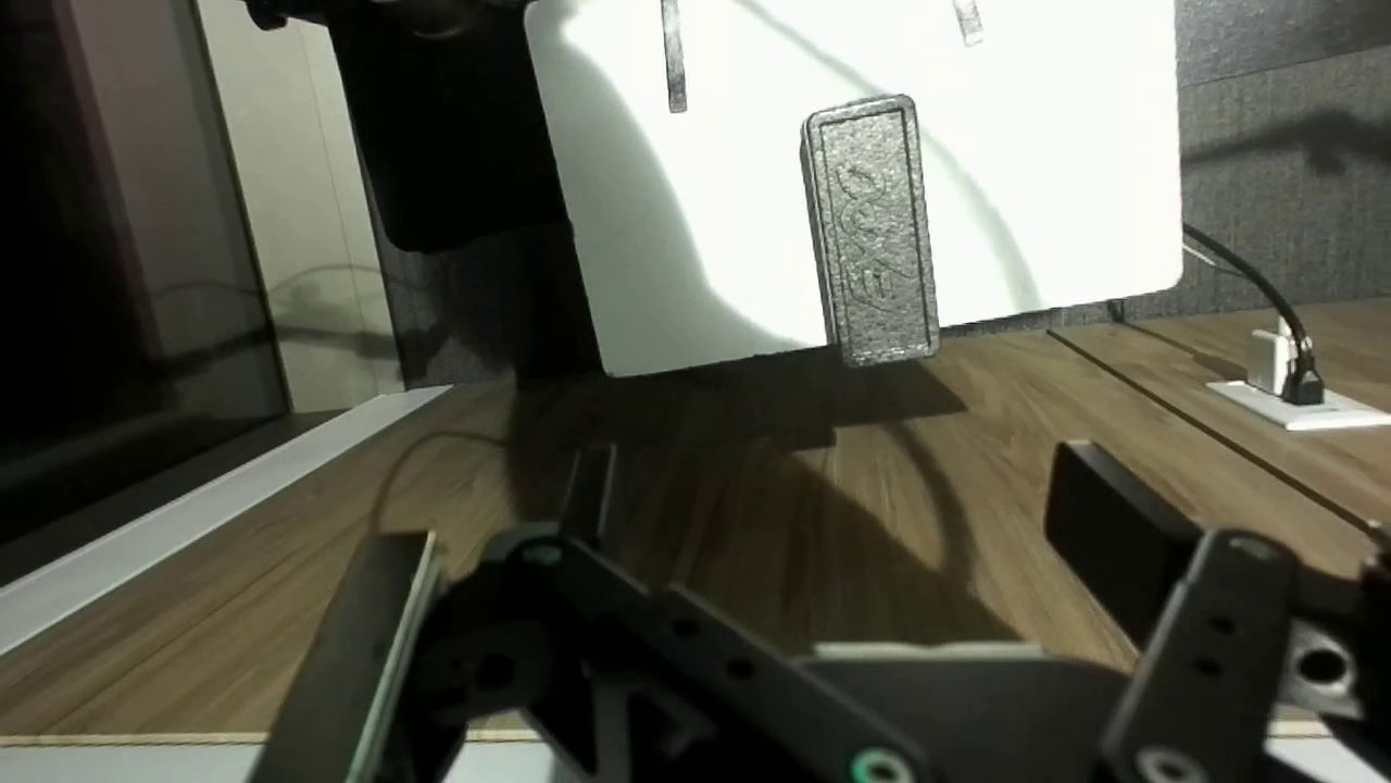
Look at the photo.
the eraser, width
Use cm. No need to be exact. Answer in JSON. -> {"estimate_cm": 6}
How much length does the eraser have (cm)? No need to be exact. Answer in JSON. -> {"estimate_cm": 13}
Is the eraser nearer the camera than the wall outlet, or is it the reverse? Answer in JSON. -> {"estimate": "eraser"}
